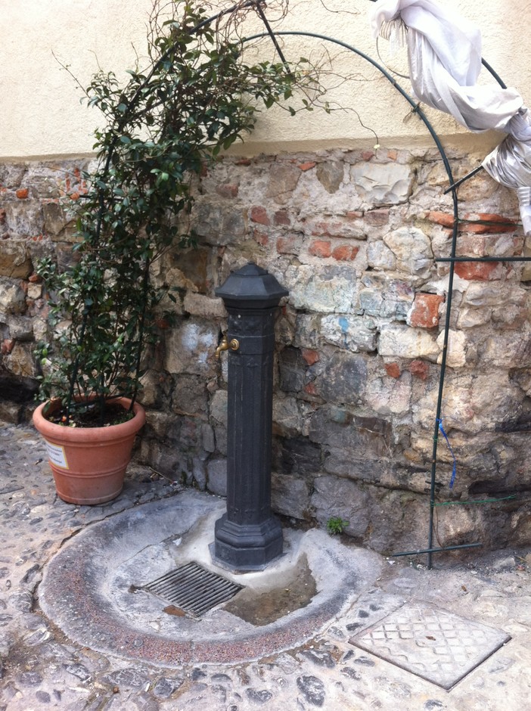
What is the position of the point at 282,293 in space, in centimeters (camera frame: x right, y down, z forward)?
(7, -26, 292)

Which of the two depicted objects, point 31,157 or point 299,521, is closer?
point 299,521

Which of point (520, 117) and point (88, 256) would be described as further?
point (88, 256)

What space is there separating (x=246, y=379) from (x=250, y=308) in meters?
0.31

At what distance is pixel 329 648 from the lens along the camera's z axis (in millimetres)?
2479

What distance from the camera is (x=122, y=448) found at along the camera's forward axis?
11.5ft

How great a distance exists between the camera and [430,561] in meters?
2.95

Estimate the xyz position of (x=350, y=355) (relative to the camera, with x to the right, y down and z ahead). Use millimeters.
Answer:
(365, -2, 3027)

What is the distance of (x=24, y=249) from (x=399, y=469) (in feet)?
8.93

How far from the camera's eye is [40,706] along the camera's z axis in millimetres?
2205

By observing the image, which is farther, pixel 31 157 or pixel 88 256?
pixel 31 157

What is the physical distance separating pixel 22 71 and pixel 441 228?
2782mm

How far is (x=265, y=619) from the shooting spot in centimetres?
276

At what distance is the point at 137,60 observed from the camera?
3418 millimetres

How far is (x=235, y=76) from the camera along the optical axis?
3.04 m

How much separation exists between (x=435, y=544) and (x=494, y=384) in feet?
2.36

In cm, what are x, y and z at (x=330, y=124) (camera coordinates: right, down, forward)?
(27, -95, 291)

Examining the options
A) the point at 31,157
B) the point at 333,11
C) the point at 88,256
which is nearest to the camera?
the point at 333,11

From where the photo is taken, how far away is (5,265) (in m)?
4.50

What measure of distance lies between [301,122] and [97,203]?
1072mm

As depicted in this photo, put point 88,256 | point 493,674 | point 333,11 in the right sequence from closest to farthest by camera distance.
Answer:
point 493,674, point 333,11, point 88,256

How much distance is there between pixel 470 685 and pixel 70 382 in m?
2.29

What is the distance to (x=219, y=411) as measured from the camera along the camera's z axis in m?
3.54
